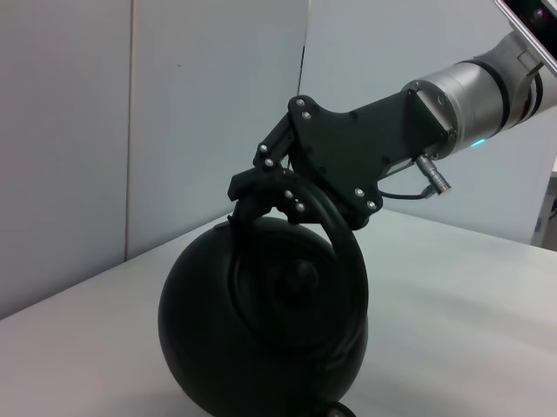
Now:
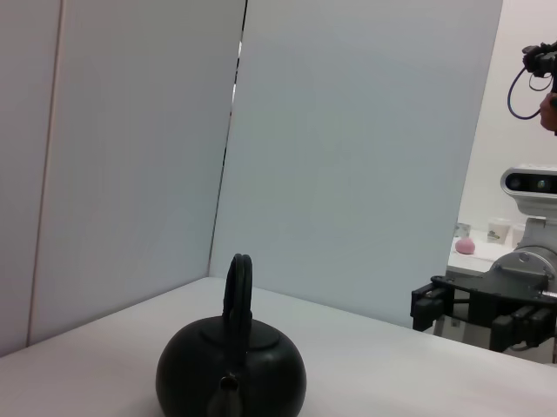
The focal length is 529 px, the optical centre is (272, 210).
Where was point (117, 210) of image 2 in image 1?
[200, 122]
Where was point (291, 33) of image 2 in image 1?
out of view
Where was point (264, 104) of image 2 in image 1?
out of view
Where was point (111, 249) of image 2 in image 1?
[196, 163]
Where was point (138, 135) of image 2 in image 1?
[218, 39]
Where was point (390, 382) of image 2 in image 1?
[491, 297]
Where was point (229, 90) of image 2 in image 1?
out of view
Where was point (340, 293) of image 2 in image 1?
[428, 203]
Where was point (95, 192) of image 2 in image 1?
[178, 104]
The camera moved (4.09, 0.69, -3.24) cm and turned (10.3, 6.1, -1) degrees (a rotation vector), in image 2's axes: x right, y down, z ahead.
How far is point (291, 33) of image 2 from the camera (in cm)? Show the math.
In image 1: out of view, so can't triangulate
Depth by eye ~ 87.5 cm
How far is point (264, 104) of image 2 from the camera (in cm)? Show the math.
In image 1: out of view, so can't triangulate
Depth by eye ~ 90.0 cm
